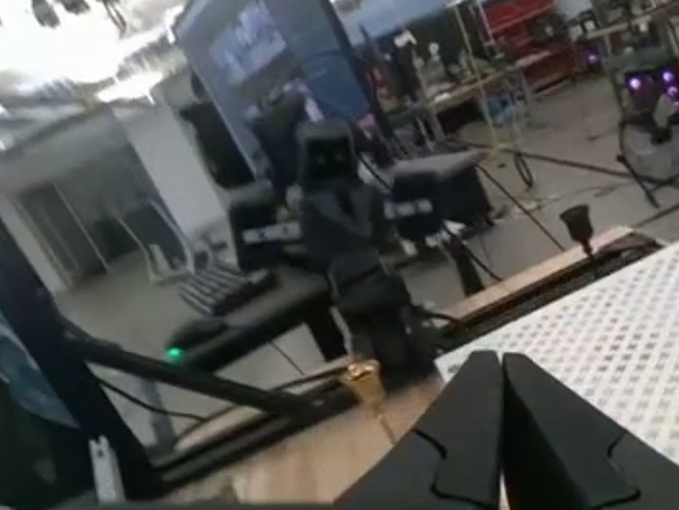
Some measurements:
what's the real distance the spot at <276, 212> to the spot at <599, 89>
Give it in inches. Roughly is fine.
213 inches
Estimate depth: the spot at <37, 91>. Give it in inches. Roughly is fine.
202 inches
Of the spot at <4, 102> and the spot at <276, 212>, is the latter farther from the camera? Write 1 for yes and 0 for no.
0
